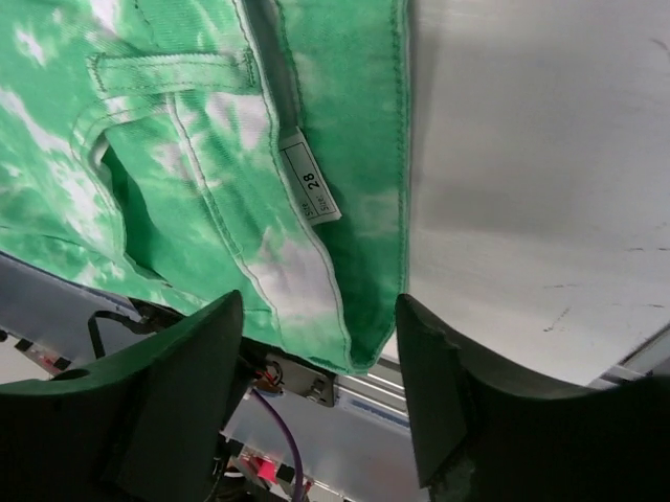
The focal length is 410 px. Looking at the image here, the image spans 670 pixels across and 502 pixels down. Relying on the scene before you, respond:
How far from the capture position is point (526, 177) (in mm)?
132

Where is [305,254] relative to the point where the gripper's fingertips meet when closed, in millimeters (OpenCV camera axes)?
(-6, -18, 13)

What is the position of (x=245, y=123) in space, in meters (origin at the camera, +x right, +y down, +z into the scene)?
(-0.029, -0.042, 0.130)

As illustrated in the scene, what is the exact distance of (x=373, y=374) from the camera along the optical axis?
0.299 metres

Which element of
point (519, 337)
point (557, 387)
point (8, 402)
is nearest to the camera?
point (8, 402)

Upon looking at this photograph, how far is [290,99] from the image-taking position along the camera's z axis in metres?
0.128

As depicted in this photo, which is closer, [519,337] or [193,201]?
[193,201]

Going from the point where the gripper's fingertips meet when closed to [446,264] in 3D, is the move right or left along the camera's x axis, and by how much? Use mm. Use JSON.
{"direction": "right", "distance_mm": 54}

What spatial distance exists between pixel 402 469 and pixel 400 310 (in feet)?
1.233

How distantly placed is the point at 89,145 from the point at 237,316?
9.7 centimetres

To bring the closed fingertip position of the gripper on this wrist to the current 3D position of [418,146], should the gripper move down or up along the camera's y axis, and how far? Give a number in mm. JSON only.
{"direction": "up", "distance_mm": 54}

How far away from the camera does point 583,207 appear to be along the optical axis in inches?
5.20

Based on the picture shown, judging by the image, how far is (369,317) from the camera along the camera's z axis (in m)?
0.188

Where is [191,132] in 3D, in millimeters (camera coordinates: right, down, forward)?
(-49, -42, 138)

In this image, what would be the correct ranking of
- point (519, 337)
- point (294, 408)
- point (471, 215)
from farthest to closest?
point (294, 408), point (519, 337), point (471, 215)

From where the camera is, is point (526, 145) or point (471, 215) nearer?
point (526, 145)

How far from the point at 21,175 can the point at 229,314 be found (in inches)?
8.78

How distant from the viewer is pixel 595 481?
0.131ft

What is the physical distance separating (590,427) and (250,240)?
0.452ft

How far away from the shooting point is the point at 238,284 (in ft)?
0.631

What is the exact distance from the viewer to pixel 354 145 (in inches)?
5.34

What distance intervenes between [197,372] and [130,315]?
0.383 meters

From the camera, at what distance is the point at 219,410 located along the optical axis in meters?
0.116

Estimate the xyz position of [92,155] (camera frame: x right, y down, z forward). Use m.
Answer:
(-0.101, -0.043, 0.169)

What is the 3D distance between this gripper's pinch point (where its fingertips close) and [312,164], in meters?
0.049

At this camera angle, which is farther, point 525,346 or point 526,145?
point 525,346
